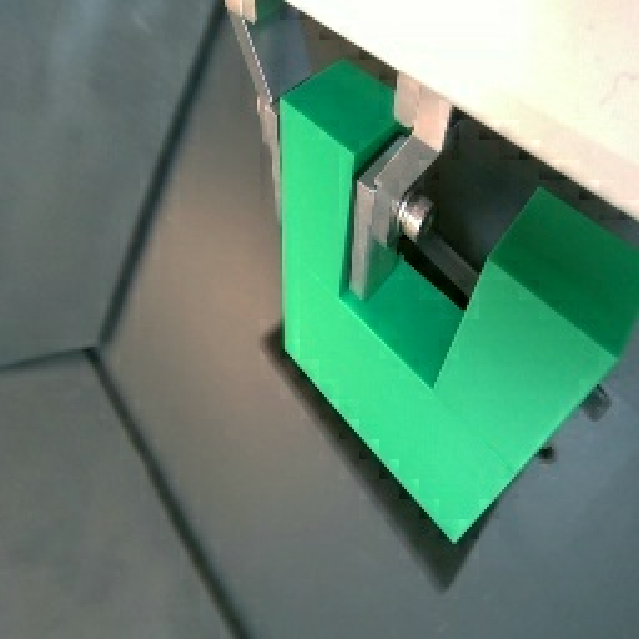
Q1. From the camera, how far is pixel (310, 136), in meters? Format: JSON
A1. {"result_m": 0.114}

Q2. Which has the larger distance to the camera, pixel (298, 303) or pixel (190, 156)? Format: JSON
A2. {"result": "pixel (190, 156)"}

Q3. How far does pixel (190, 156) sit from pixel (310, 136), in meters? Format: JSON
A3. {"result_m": 0.188}

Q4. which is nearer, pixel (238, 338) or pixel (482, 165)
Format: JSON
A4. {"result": "pixel (482, 165)"}

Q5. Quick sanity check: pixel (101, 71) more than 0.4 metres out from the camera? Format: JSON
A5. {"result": false}

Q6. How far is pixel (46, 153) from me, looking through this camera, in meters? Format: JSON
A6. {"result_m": 0.271}

